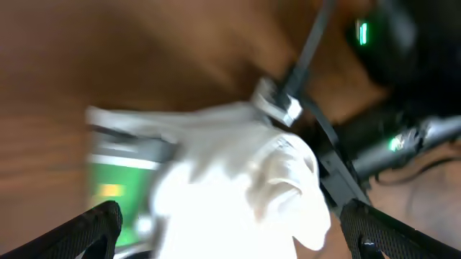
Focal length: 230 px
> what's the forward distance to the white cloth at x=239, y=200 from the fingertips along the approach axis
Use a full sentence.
Moving straight along its axis, the tool tip reaches the level of the white cloth after 7.7 cm.
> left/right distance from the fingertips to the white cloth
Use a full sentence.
The lateral move that lines the hand up with the white cloth is 0.7 cm right.
